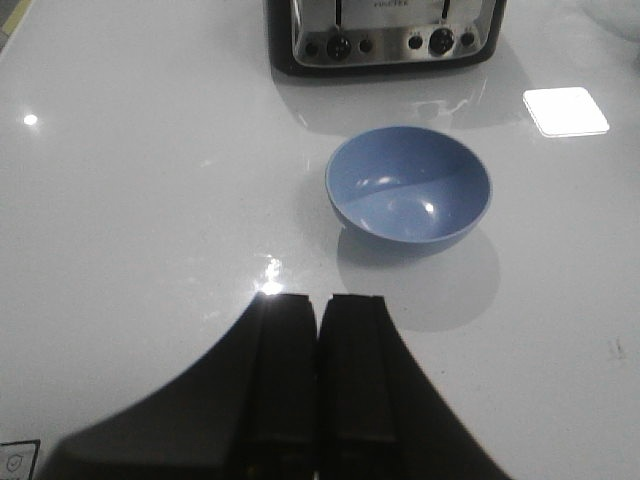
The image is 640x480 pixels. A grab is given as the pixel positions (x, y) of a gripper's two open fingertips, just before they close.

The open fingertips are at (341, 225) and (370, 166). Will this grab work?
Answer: No

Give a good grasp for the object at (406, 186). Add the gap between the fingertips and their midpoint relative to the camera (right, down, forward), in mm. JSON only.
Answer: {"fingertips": [[314, 172], [406, 204]], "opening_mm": 89, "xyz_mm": [34, -26, 435]}

